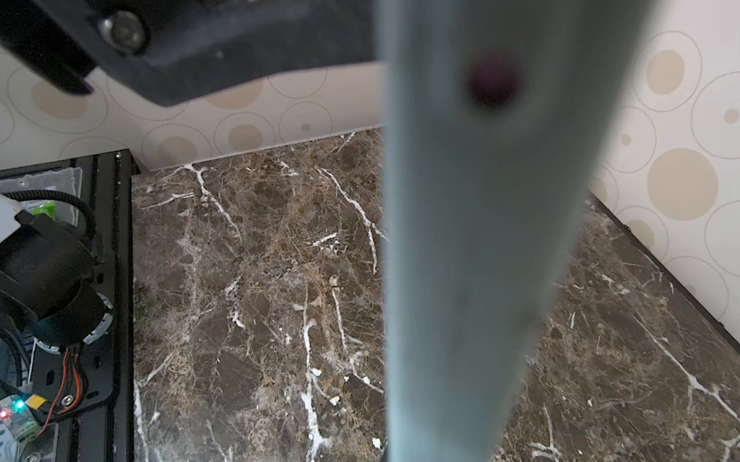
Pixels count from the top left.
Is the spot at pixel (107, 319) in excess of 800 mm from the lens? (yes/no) No.
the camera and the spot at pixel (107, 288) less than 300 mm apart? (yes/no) No.
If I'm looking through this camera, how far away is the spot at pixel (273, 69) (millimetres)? 71 mm.
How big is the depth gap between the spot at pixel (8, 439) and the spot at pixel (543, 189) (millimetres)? 387 mm.
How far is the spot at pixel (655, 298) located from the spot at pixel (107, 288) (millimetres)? 735 mm.
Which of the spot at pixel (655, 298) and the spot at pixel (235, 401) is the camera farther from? The spot at pixel (655, 298).
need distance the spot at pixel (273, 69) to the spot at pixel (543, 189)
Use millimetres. 55 mm.
